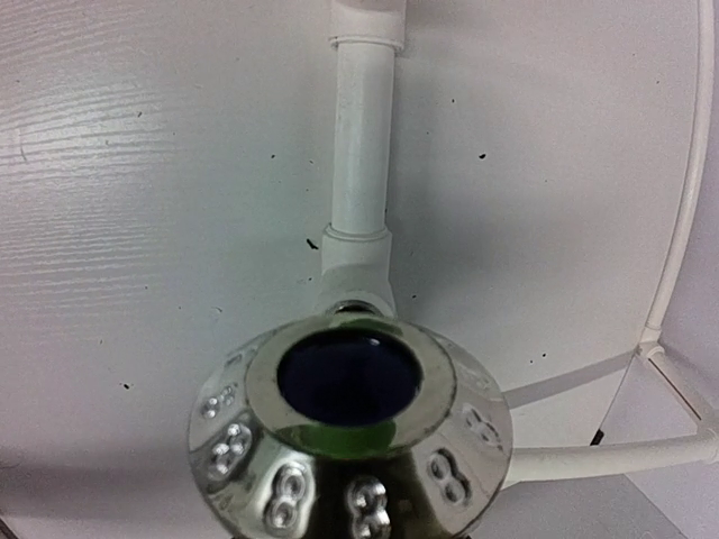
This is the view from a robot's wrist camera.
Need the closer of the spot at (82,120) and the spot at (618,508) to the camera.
For the spot at (82,120) versus the spot at (618,508), closer to the camera is the spot at (82,120).
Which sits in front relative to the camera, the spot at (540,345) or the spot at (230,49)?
Checking the spot at (540,345) against the spot at (230,49), the one with less depth is the spot at (230,49).
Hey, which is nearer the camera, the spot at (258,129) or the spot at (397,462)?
For the spot at (258,129) versus the spot at (397,462), closer to the camera is the spot at (397,462).
